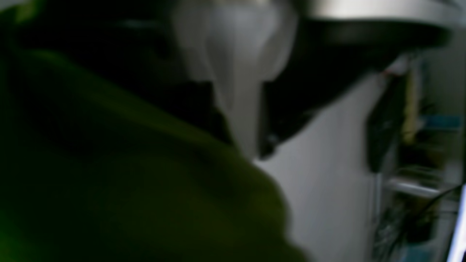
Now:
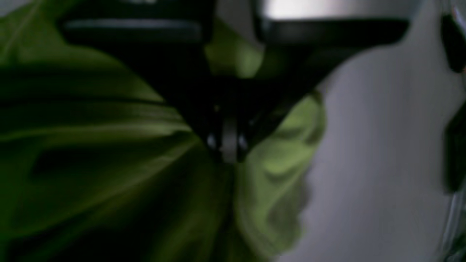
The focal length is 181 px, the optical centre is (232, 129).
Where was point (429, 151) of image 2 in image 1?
[352, 152]
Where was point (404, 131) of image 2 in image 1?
[335, 139]
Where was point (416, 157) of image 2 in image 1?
[345, 157]
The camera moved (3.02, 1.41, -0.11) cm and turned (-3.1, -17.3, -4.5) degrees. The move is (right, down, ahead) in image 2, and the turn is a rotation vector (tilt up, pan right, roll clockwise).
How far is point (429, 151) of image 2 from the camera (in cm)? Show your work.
Match in image 1: (352, 152)
Lens distortion: too large to triangulate
Depth by eye ~ 26.9 cm
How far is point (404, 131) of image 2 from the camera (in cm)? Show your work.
Match in image 1: (335, 139)
Lens distortion: too large to triangulate
Depth by eye ~ 23.0 cm
